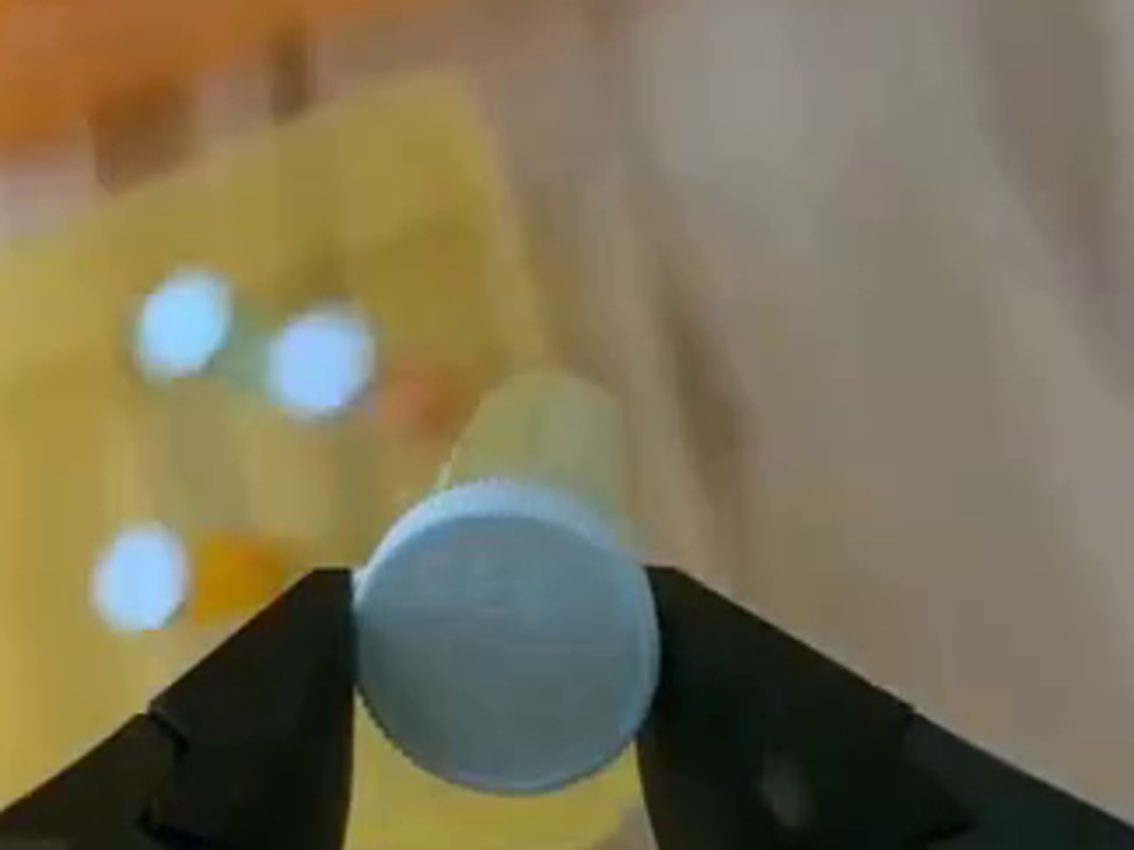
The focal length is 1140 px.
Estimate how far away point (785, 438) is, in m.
0.306
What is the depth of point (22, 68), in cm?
36.8
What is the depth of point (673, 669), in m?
0.089
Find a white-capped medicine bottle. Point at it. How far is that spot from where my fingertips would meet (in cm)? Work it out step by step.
Where the fingertips would meet: pixel (508, 627), depth ≈ 11.0 cm
White-capped medicine bottle: pixel (502, 631), depth ≈ 9.4 cm
Ahead = object depth - fingertip depth = 9.4 - 11.0 = -1.6 cm
Right of the fingertips ≈ -0.2 cm
Down from the fingertips ≈ -0.2 cm
Distance = sqrt(ahead^2 + right^2 + down^2) = sqrt((-1.6)^2 + (-0.2)^2 + (-0.2)^2) = 1.6 cm
